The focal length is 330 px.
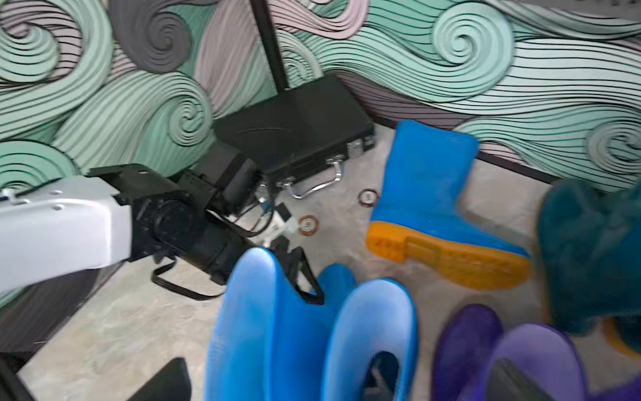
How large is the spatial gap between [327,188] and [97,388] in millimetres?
465

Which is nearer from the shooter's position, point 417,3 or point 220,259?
point 220,259

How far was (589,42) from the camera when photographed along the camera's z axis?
1.438 ft

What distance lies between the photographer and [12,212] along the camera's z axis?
21.7 cm

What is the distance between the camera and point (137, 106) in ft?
1.948

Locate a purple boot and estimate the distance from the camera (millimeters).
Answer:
(534,357), 198 millimeters

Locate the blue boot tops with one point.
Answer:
(369, 348)

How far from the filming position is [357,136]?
63.3cm

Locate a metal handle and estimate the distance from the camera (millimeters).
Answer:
(313, 185), 649 millimeters

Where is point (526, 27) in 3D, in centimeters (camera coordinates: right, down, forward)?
(31.0, -24.3, 47.2)

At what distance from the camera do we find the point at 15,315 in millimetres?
557

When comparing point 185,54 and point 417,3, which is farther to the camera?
point 185,54

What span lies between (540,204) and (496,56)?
0.247m

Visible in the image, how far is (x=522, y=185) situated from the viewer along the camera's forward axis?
57.7 centimetres

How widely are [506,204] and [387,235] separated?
239 millimetres

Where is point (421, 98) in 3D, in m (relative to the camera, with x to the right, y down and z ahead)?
(0.211, -0.198, 0.664)

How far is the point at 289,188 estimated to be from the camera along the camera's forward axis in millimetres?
642

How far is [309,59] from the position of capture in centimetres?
77.8

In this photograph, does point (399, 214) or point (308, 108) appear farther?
point (308, 108)

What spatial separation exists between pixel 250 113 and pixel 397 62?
32.3cm
